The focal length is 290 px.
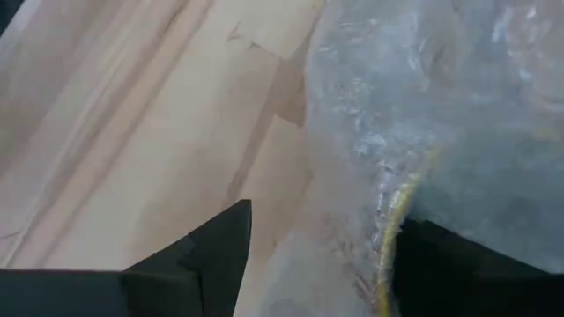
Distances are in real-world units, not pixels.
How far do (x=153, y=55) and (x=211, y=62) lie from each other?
0.03 metres

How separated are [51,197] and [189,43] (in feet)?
0.36

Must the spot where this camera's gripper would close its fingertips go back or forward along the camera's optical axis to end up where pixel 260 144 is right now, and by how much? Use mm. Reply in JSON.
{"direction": "forward", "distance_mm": 61}

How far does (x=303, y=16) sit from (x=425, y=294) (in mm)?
173

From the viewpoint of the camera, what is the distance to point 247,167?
167 mm

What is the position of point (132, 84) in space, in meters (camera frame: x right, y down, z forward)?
(-0.082, -0.041, 0.156)

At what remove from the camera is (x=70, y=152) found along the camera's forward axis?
0.14 meters

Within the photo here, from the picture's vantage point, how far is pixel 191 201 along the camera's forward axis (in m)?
0.16

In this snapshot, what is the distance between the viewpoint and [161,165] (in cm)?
15.5

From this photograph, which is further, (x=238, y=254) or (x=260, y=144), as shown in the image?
(x=260, y=144)

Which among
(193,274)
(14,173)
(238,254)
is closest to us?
(193,274)

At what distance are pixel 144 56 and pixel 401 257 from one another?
0.527 ft

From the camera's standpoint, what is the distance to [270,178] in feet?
0.55

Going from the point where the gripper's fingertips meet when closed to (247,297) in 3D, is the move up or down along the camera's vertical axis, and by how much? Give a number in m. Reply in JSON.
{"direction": "down", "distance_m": 0.054}

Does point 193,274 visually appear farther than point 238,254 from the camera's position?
No

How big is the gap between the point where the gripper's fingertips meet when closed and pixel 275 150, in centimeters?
6.9

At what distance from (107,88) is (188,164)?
0.06 meters

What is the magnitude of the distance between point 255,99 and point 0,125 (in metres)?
0.13

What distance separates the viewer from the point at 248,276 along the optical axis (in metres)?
0.15

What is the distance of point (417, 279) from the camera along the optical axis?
0.07 meters

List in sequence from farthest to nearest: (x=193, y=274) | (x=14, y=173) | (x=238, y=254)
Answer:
1. (x=14, y=173)
2. (x=238, y=254)
3. (x=193, y=274)

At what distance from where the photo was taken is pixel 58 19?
5.89 inches

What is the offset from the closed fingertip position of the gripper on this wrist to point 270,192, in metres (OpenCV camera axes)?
(-0.018, 0.000, 0.058)

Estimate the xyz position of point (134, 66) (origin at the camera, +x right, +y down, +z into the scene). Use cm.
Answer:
(-8.2, -5.2, 15.7)

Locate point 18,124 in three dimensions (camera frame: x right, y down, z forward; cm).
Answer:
(-13.0, -1.7, 14.0)

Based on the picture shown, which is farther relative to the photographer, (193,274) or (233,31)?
(233,31)

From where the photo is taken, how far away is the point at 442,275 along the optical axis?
0.214 ft
